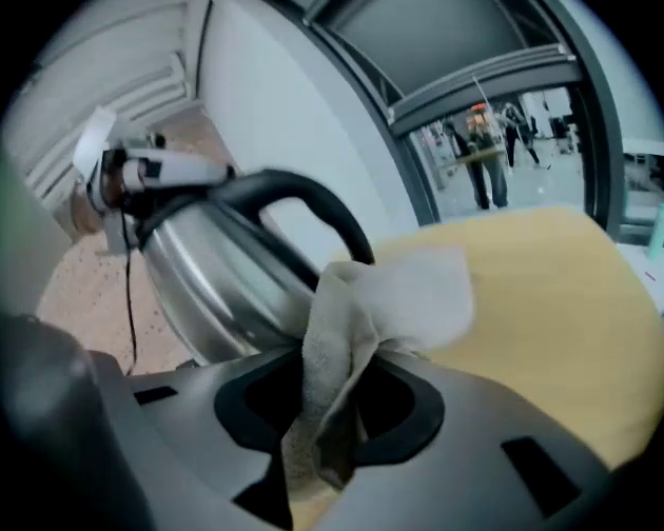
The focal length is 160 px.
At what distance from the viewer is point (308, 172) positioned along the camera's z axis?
2.405ft

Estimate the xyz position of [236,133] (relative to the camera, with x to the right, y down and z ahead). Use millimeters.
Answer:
(-715, -994, 882)

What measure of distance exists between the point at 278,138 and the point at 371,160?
530mm

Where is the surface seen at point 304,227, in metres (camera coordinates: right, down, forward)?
(-0.191, -0.263, 1.061)

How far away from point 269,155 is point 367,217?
73.2 centimetres

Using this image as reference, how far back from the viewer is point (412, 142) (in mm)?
682

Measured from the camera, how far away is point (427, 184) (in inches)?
30.20

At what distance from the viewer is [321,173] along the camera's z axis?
682 mm

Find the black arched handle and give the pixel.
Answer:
(299, 196)

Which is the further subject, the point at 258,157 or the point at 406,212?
the point at 258,157

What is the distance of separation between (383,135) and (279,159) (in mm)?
577

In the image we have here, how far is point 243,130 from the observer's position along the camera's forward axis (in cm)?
80.8

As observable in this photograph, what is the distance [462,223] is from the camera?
0.236m

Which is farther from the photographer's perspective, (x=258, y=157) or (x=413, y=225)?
(x=258, y=157)

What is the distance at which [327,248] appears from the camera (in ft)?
3.364

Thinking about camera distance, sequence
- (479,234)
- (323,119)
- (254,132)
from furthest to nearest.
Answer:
1. (254,132)
2. (323,119)
3. (479,234)

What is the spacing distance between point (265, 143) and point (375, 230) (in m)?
0.836

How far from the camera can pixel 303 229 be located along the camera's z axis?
1.083m

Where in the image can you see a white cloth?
(398, 297)

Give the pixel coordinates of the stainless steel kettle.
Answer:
(209, 277)
